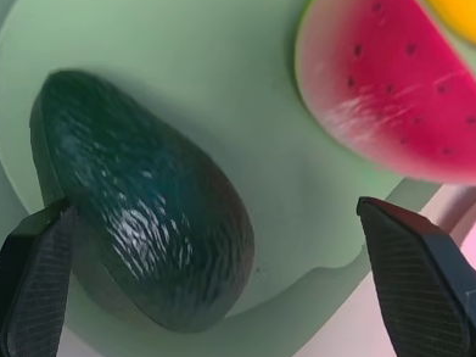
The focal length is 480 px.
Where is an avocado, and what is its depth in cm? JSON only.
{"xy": [150, 216], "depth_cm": 12.9}
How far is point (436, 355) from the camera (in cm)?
8.8
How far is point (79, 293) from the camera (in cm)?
17.3
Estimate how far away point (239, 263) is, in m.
0.153
